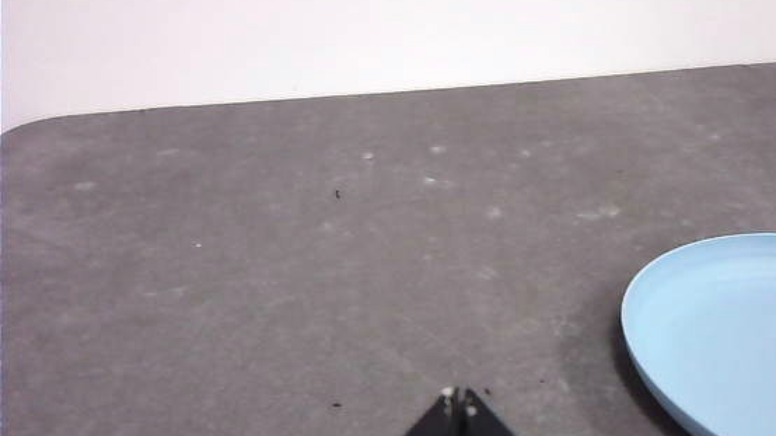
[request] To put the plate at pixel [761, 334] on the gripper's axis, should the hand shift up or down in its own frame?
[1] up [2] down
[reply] [2] down
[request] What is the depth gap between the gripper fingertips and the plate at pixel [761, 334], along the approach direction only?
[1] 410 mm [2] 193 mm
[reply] [2] 193 mm
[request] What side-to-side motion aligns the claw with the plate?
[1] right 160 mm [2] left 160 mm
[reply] [1] right 160 mm
